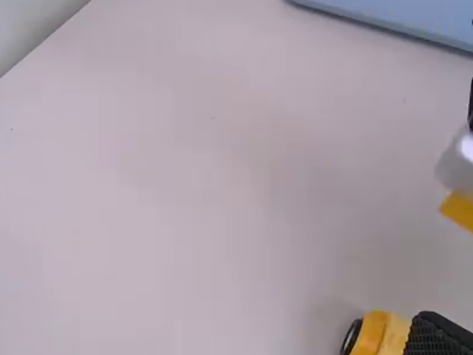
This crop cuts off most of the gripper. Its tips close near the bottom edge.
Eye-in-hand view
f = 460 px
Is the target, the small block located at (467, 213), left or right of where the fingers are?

right

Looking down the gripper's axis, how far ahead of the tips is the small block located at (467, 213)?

11.5 centimetres

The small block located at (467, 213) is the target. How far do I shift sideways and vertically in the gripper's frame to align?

13.4 centimetres to the right / 3.9 centimetres down

